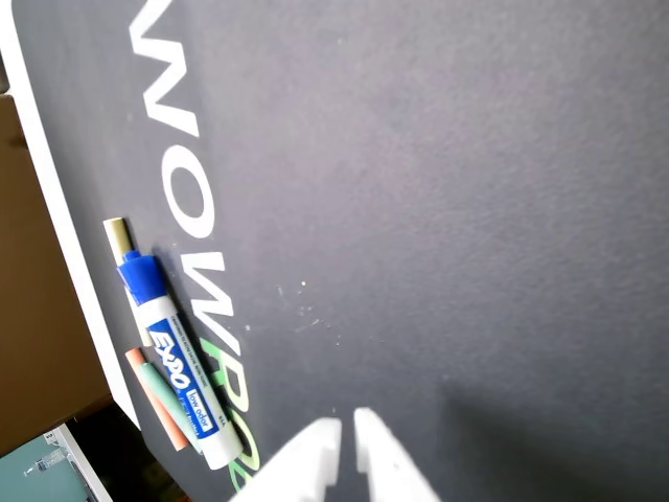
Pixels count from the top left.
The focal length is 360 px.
1. How far from the camera would you say pixel x=118, y=365 is?
(A) 0.345 meters
(B) 0.703 meters
A
2. How far does the blue marker seen at x=172, y=358 lie from the point of view of this shot?
(A) 0.314 meters
(B) 0.188 meters
B
3. So how far away from us is pixel x=290, y=409 in this picture?
(A) 0.411 meters
(B) 0.153 meters
(C) 0.251 meters
(D) 0.094 meters
B
